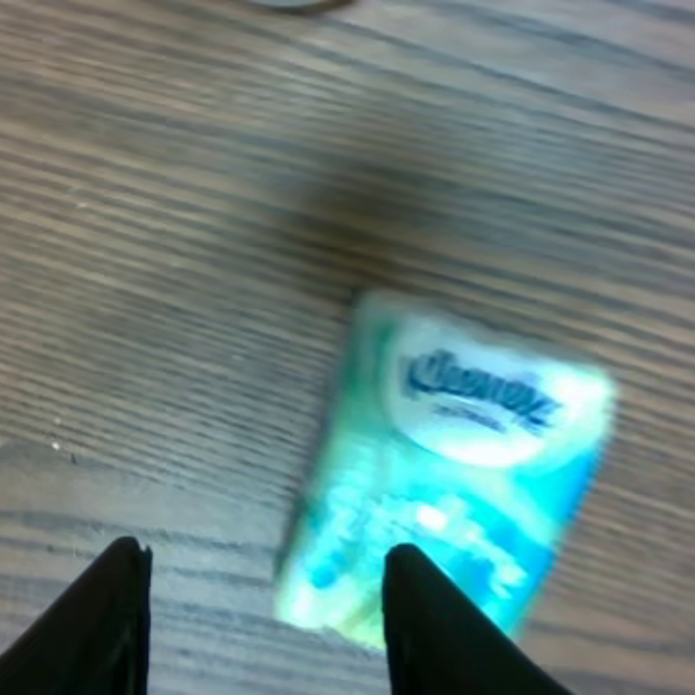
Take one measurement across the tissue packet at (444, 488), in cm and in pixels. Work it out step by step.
Real size ≈ 5.9 cm
Opposite edges: (321, 452), (567, 525)
Size in pixels = √((567 − 321)² + (525 − 452)²) = 257 px
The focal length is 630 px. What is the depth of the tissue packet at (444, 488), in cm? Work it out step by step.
Depth = focal length × real size ÷ size in pixels = 630 × 5.9 ÷ 257 = 14.5 cm
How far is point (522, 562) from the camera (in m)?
0.143
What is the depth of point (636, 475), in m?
0.143
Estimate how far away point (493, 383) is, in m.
0.137
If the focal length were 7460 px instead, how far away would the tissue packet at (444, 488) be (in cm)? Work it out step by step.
Depth = focal length × real size ÷ size in pixels = 7460 × 5.9 ÷ 257 = 171.3 cm
